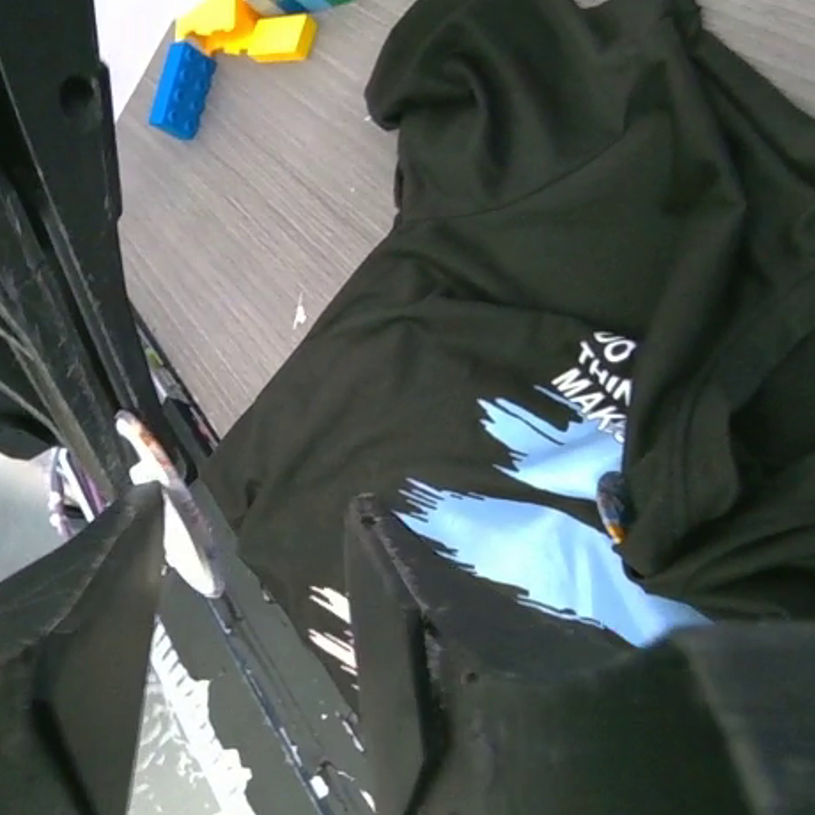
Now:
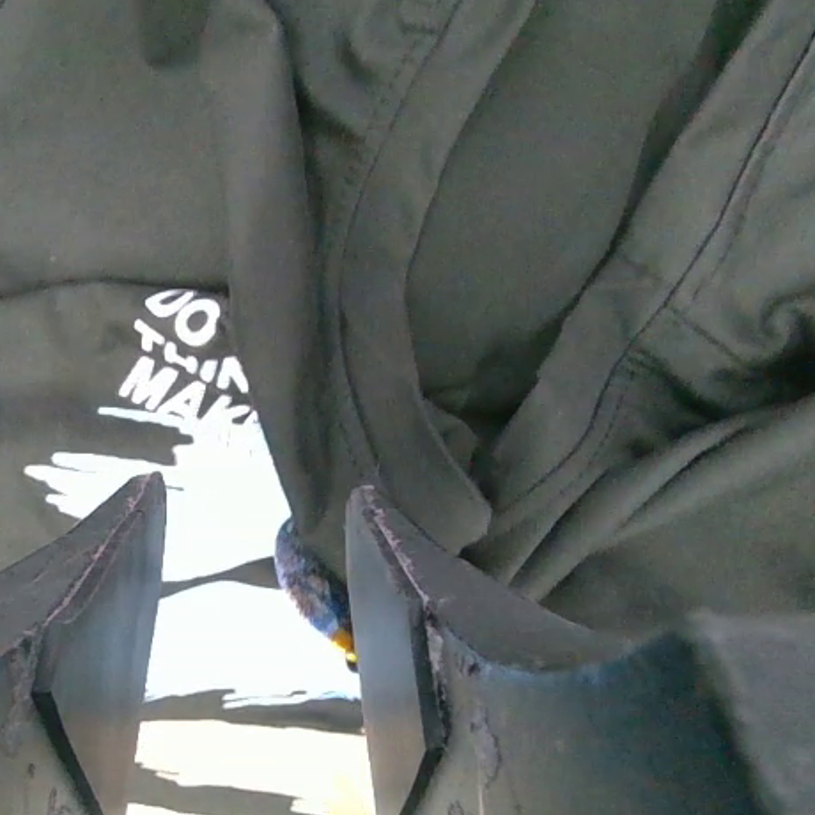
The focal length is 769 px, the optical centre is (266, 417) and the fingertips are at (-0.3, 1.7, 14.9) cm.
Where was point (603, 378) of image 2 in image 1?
out of view
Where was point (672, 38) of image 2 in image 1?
out of view
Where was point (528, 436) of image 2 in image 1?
[796, 479]
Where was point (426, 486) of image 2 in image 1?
[709, 479]
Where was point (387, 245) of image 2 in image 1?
[761, 351]
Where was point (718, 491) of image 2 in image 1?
out of view
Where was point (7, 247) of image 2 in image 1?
[528, 282]
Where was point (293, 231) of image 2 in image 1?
[698, 317]
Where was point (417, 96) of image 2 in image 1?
out of view
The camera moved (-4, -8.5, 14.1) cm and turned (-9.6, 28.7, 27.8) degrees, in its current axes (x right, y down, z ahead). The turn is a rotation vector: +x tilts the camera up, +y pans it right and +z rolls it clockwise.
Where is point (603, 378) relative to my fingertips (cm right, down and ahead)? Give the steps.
Match in image 1: out of view, so can't triangulate
Depth by eye ≈ 18.2 cm
Right of the camera = (x - centre x) × depth / focal length = (603 - 266) × 18.2 / 769 = 8.0 cm
Down from the camera = (y - centre y) × depth / focal length = (378 - 417) × 18.2 / 769 = -0.9 cm
Offset = (right, down, depth) - fingertips = (8.0, -0.9, 18.2) - (-0.3, 1.7, 14.9) = (8.3, -2.6, 3.3) cm
Between the fingers? no
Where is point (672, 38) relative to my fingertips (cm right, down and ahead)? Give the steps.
Match in image 1: out of view, so can't triangulate
Depth by eye ≈ 17.1 cm
Right of the camera = (x - centre x) × depth / focal length = (672 - 266) × 17.1 / 769 = 9.0 cm
Down from the camera = (y - centre y) × depth / focal length = (38 - 417) × 17.1 / 769 = -8.4 cm
Offset = (right, down, depth) - fingertips = (9.0, -8.4, 17.1) - (-0.3, 1.7, 14.9) = (9.3, -10.1, 2.2) cm
Between the fingers? no
